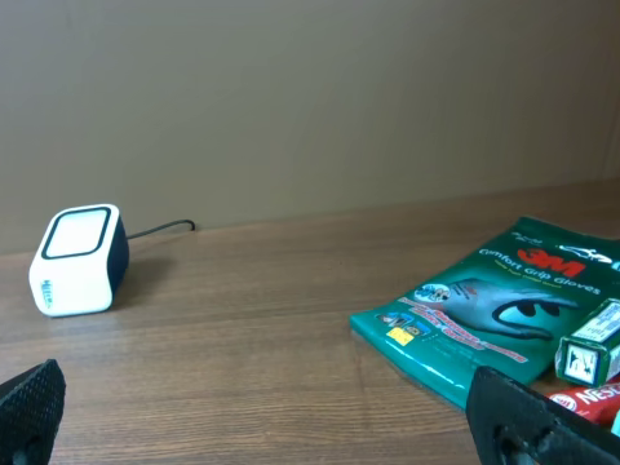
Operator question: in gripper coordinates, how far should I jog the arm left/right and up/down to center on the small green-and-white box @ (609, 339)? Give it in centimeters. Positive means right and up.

(23.3, -11.3)

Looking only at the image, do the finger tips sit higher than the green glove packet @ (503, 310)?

Nope

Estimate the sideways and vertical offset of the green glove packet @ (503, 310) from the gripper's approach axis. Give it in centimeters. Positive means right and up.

(20.5, -14.3)

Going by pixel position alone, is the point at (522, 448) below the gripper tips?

Yep

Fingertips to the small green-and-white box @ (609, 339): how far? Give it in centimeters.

30.3

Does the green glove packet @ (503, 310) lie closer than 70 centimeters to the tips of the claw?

Yep

